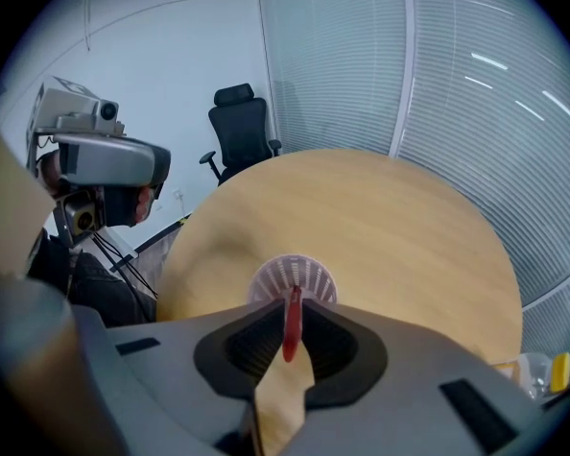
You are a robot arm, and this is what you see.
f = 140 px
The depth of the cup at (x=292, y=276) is 7 in.
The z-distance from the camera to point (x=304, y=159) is 22 in.
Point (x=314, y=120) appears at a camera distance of 34 in.
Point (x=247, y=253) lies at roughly 11 in from the camera.
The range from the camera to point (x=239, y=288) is 9 in.
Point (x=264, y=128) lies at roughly 47 in from the camera.
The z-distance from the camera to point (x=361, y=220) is 12 in.
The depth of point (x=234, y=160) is 52 in.
